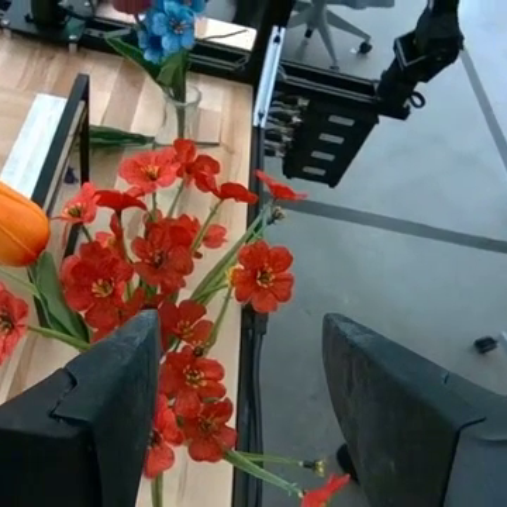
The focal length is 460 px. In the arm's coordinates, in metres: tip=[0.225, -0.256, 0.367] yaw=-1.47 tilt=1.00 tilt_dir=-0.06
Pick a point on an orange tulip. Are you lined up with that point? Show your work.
Orange tulip: at (3, 223)
Where the gripper would land if lowered straight down: (167, 452)
Error right in the picture ≈ -0.083 m
Error up in the picture ≈ 0.078 m
Picture right, in the arm's axes = (cos(yaw), sin(yaw)) = (cos(-1.47), sin(-1.47)) = (0.101, -0.995)
Picture up, in the arm's axes = (-sin(yaw), cos(yaw)) = (0.995, 0.101)
Move = error right × picture right + error up × picture up = -0.083 × (0.101, -0.995) + 0.078 × (0.995, 0.101) = (0.069, 0.090) m
Goal = tip + move = (0.225, -0.256) + (0.069, 0.090) = (0.294, -0.166) m
Length of the move = √(0.069² + 0.090²) = 0.113 m
Lined up (within 0.02 m)? 0.113 ≥ 0.02, so no
